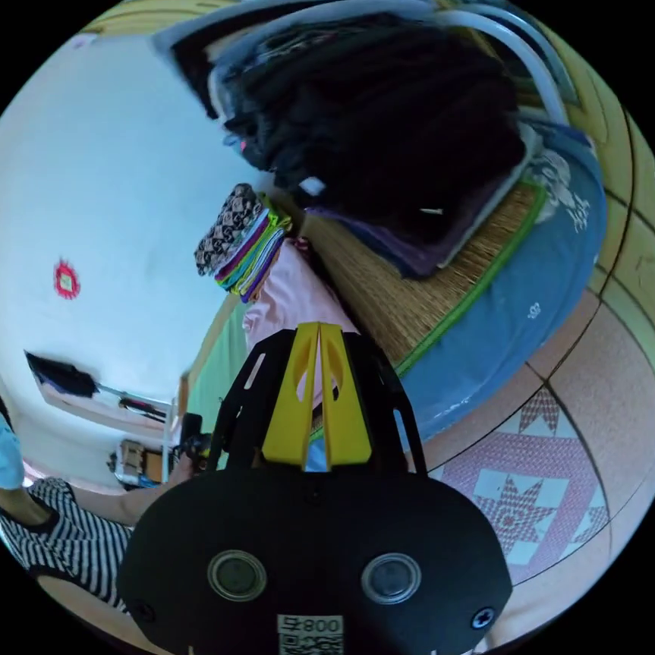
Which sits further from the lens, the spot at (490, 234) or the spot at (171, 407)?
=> The spot at (171, 407).
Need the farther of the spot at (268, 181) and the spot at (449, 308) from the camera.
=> The spot at (268, 181).
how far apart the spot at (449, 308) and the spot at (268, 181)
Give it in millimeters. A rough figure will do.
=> 1332 millimeters.
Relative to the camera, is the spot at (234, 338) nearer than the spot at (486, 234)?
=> Nope.
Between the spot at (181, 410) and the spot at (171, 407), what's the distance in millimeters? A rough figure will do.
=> 526 millimeters.
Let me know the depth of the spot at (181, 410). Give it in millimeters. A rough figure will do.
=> 1686 millimeters.
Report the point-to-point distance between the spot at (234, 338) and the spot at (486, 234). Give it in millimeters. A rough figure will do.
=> 1174 millimeters.
